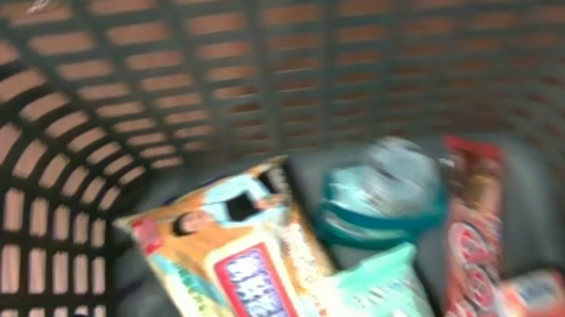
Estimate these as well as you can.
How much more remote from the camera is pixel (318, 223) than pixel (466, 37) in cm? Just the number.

11.4

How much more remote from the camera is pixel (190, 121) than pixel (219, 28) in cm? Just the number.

8.6

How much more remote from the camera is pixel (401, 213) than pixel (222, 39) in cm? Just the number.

12.7

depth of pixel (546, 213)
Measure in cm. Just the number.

36.4

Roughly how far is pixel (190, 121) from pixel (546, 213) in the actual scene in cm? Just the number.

28.6

